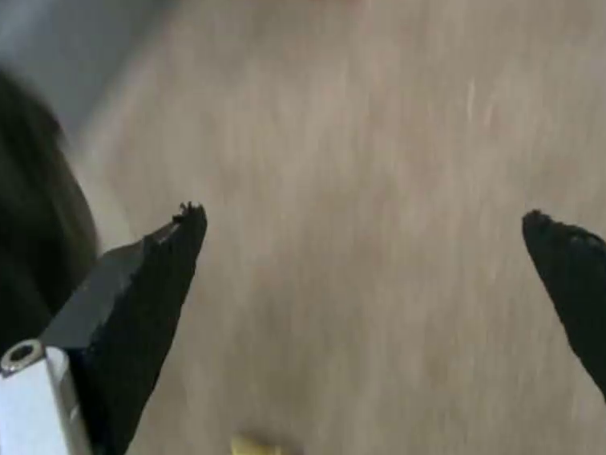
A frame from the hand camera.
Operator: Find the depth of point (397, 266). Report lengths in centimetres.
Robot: 47.1 centimetres
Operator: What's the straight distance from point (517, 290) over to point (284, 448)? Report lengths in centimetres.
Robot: 28.8 centimetres
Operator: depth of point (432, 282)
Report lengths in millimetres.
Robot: 450 millimetres
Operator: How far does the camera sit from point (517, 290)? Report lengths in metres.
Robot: 0.419 metres
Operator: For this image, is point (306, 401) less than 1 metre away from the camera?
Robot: yes
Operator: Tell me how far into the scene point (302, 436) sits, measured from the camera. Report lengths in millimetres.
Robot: 420 millimetres
